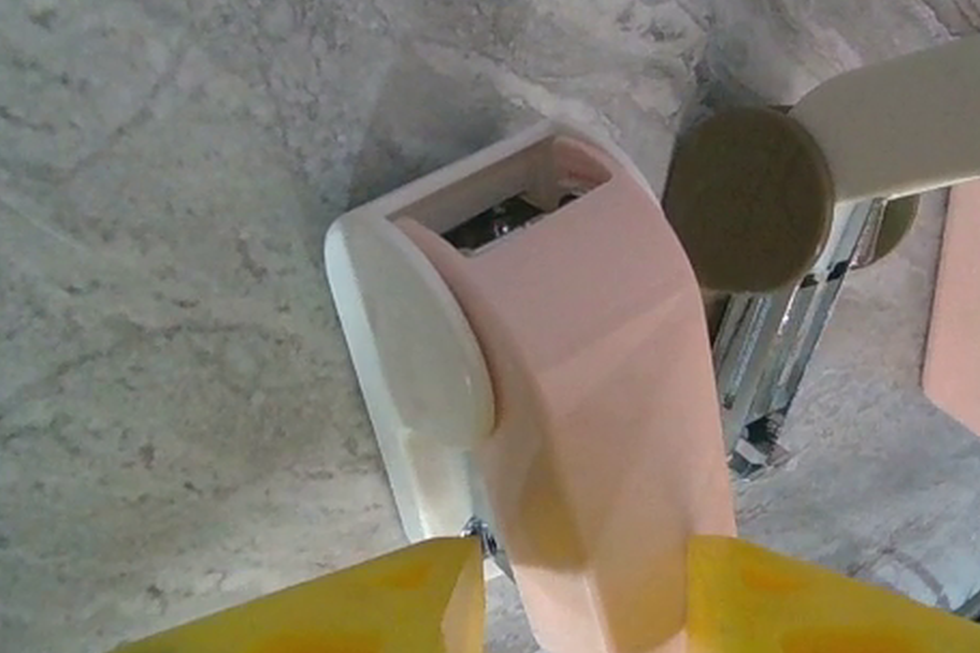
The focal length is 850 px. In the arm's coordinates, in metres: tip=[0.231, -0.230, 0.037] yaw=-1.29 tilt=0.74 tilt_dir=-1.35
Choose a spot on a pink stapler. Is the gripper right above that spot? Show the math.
Pink stapler: at (521, 306)
Where the gripper would land: (579, 582)
Error right in the picture ≈ -0.006 m
Error up in the picture ≈ 0.037 m
Picture right, in the arm's axes = (cos(yaw), sin(yaw)) = (cos(-1.29), sin(-1.29)) = (0.277, -0.961)
Picture up, in the arm's axes = (-sin(yaw), cos(yaw)) = (0.961, 0.277)
Move = error right × picture right + error up × picture up = -0.006 × (0.277, -0.961) + 0.037 × (0.961, 0.277) = (0.034, 0.016) m
Goal = tip + move = (0.231, -0.230) + (0.034, 0.016) = (0.265, -0.214) m
Distance to move = √(0.034² + 0.016²) = 0.038 m
Lined up (within 0.02 m)? 0.038 ≥ 0.02, so no
